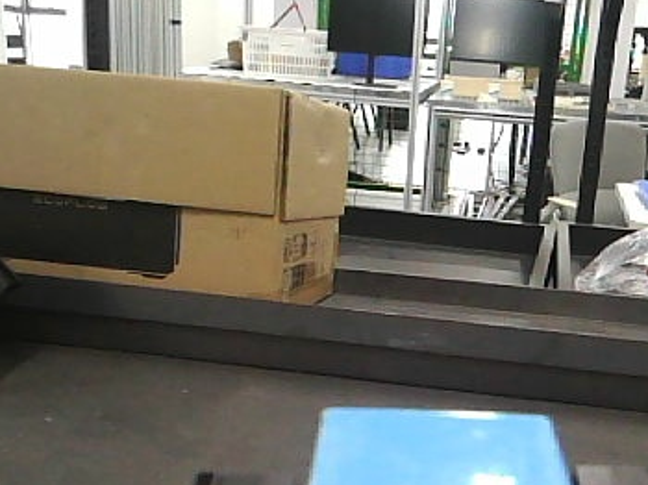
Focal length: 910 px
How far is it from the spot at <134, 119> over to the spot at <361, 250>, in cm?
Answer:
Best guess: 78.2 cm.
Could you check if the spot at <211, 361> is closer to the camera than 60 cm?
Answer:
no
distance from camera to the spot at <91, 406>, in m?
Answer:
I'd estimate 0.861 m.
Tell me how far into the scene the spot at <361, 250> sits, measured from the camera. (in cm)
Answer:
168.3 cm, roughly.
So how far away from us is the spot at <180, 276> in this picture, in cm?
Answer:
The camera is 97.5 cm from the spot at <180, 276>.
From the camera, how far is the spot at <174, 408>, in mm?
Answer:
Around 860 mm.
